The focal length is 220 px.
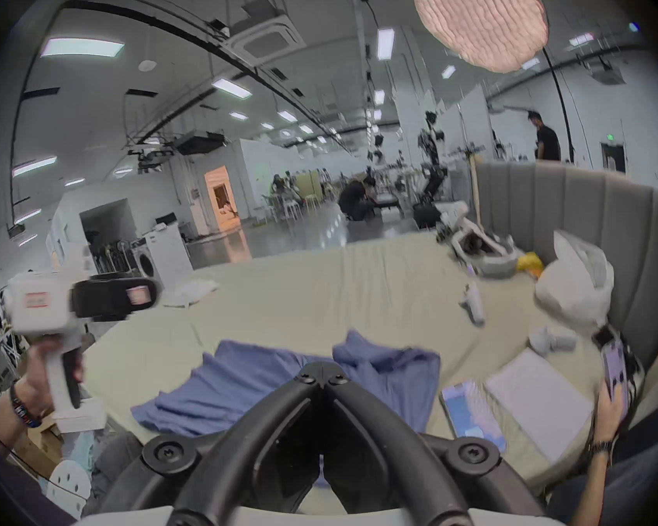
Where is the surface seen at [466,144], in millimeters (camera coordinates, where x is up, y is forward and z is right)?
(1807, 2618, 2099)

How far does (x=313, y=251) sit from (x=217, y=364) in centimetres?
81.3

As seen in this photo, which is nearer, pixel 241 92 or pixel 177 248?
pixel 177 248

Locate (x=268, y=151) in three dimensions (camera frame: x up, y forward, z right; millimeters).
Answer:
(3919, 6909, -2114)

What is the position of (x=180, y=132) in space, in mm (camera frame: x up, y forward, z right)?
(4619, 5672, -5171)

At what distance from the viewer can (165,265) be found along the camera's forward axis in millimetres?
2326

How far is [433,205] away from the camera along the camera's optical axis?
2.456 metres

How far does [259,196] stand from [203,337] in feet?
22.951

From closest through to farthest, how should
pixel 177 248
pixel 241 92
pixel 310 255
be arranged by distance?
pixel 310 255
pixel 177 248
pixel 241 92

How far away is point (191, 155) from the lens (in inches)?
250.55

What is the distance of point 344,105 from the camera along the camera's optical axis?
21.954 feet

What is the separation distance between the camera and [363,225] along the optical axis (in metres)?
3.621

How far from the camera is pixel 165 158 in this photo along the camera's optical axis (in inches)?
233.05

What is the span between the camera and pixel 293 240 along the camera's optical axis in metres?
3.745

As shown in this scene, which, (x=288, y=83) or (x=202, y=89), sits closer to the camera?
(x=202, y=89)

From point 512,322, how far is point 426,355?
0.248 m

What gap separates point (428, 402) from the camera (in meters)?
0.304

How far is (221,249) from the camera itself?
14.928 feet

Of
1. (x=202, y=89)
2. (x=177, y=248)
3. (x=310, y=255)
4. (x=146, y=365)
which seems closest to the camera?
(x=146, y=365)

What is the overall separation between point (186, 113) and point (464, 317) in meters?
8.870

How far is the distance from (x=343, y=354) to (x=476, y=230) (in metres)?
0.690

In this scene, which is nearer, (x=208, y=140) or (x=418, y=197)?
(x=418, y=197)

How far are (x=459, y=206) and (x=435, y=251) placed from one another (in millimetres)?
240
